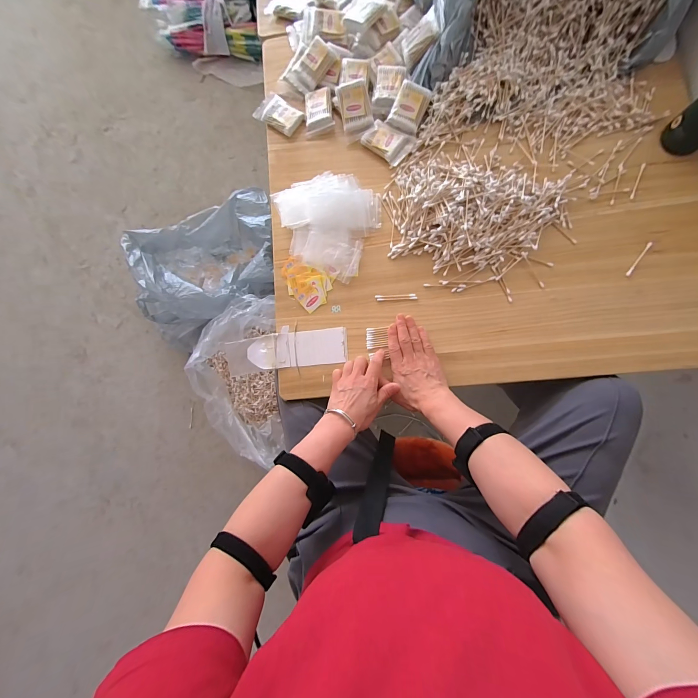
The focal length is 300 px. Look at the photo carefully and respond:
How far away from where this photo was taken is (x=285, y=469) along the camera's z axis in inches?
14.80

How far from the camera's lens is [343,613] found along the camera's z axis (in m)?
0.20

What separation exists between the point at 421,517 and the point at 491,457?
0.414 feet

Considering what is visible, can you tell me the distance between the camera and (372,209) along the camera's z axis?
20.78 inches

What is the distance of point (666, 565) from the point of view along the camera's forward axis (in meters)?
0.58

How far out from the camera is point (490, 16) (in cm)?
52.3

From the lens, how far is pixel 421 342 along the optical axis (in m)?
0.49

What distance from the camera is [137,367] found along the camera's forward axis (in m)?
1.19

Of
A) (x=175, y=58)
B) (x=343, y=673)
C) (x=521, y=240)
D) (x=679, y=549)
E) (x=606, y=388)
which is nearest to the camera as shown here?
(x=343, y=673)

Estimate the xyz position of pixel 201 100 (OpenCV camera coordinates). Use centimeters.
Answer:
(-61.0, -102.7, 122.7)

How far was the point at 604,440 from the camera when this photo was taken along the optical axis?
400 millimetres

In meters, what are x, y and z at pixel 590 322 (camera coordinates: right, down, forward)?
(0.374, -0.041, 0.459)

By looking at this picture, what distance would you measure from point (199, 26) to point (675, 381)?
1.86 metres

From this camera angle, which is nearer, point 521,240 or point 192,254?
point 521,240

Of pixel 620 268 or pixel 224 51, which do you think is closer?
pixel 620 268

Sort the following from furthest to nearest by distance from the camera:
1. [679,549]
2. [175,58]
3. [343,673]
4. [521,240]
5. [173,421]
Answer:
[175,58], [173,421], [679,549], [521,240], [343,673]

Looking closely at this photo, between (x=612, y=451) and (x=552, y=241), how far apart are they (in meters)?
0.33

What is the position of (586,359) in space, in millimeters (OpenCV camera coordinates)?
(365, 16, 456)

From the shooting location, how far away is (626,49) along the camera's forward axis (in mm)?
491

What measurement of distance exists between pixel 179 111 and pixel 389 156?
1245 mm

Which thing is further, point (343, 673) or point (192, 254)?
point (192, 254)

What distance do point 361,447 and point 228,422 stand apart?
568 millimetres

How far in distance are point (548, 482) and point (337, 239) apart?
1.487 ft
